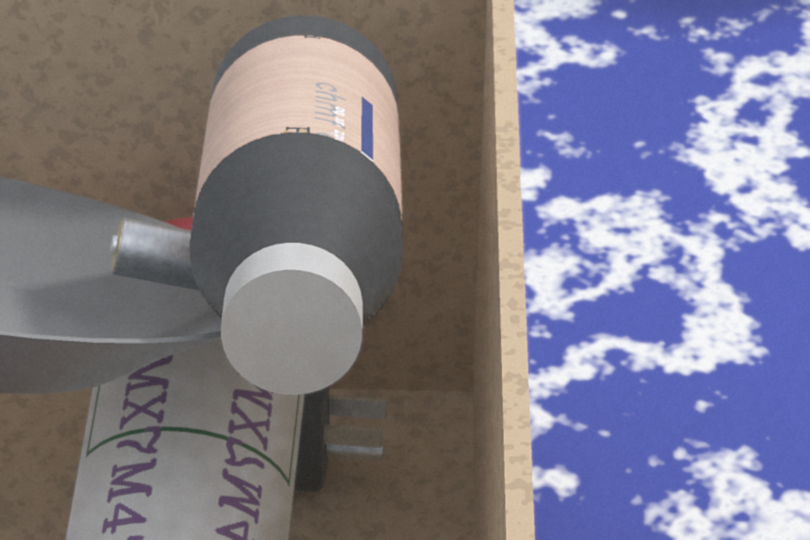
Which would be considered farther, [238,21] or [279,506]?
[238,21]

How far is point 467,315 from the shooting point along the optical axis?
0.729 m

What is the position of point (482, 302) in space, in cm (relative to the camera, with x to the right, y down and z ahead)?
(2.1, 0.9, 65.8)

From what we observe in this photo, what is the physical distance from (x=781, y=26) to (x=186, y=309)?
37.8 cm

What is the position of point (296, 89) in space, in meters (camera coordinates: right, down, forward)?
(-0.026, -0.043, 0.575)

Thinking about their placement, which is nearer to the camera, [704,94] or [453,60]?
[453,60]

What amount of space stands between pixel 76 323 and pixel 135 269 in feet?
0.092

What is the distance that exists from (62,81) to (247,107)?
122 millimetres

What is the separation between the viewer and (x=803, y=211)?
0.828 m

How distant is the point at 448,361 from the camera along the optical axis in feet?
2.427

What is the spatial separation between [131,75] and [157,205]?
0.148 feet

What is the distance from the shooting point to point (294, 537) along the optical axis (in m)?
0.696

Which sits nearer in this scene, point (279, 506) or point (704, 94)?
point (279, 506)

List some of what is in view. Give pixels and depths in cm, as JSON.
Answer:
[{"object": "bottle", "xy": [299, 201], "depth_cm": 53.1}]

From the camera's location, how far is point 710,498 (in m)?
0.715

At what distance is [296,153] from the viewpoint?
1.774 feet

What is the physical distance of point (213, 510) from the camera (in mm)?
602

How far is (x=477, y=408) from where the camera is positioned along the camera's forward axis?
26.89 inches
